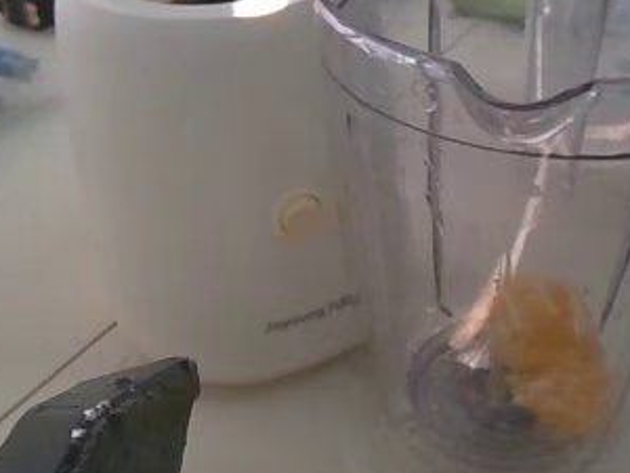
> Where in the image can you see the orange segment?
[551, 352]
